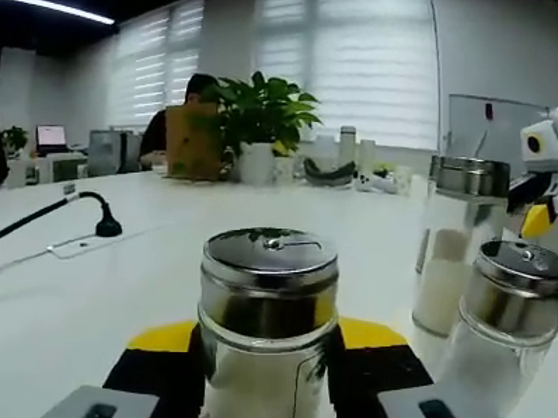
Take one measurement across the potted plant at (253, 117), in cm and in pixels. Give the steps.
Actual size ≈ 30.4 cm
Edges: (223, 153), (285, 81)
Size in pixels = sqrt((285 - 223)^2 + (153 - 81)^2) = 95 px
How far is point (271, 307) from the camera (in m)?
0.08
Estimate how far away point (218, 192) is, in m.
0.73
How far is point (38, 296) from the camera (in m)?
0.17
